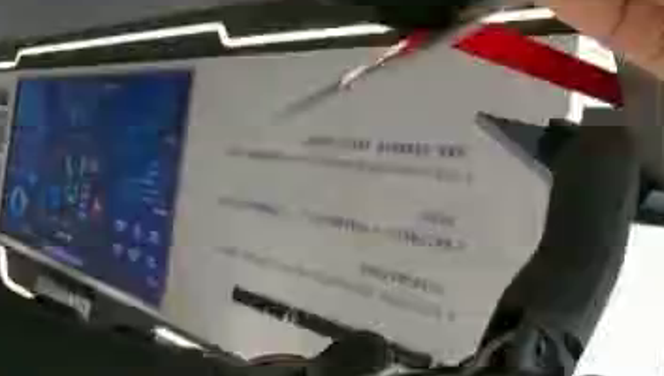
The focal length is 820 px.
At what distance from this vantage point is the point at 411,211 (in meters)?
3.589

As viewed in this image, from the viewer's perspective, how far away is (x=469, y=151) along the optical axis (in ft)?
11.147

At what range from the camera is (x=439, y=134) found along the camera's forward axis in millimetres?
3550

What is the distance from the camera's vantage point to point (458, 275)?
330.9 cm

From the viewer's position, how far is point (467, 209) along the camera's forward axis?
333.2cm
